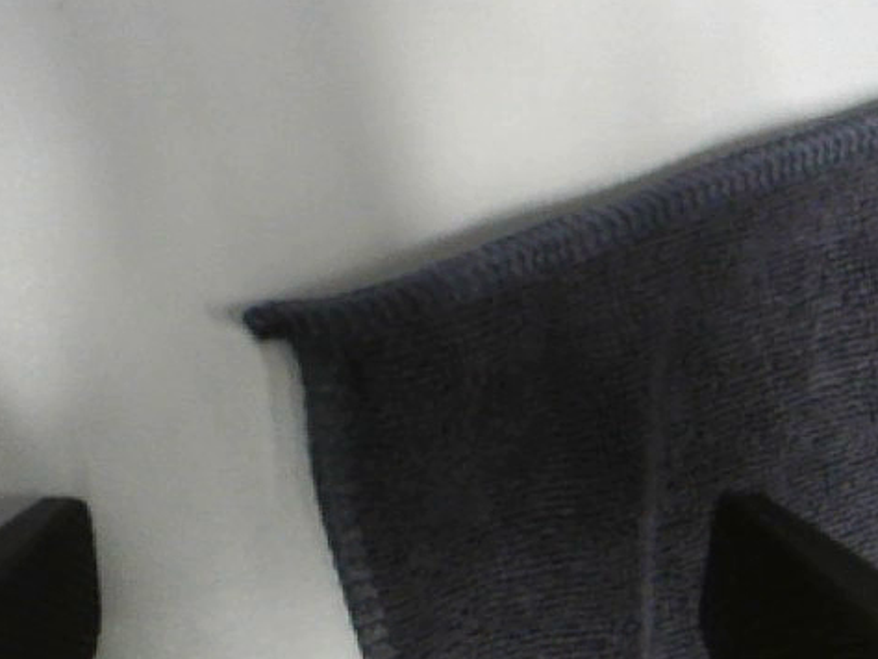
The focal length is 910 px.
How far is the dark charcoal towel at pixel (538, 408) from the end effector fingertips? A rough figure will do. About 3cm.
